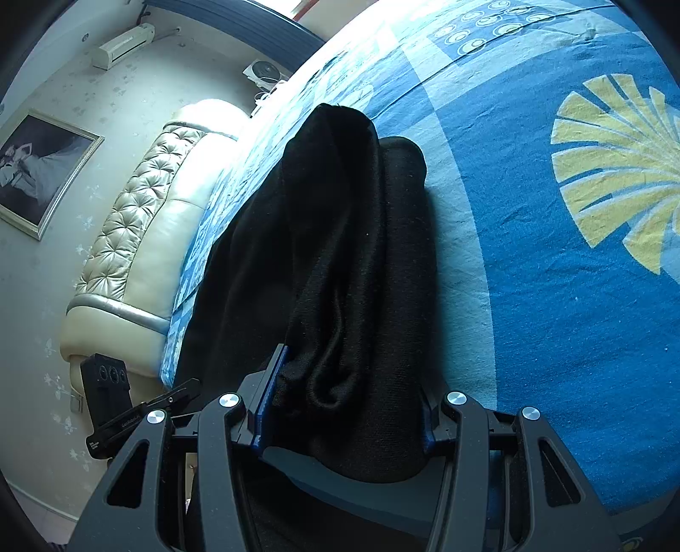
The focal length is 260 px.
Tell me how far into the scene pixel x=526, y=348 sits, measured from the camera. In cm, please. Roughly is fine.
8 centimeters
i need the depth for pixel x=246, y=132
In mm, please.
1305 millimeters
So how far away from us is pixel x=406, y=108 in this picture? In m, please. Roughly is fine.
0.18 meters
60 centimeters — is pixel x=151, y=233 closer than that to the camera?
no
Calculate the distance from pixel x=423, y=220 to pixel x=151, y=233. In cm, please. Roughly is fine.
134 centimeters
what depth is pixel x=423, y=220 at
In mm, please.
103 millimeters
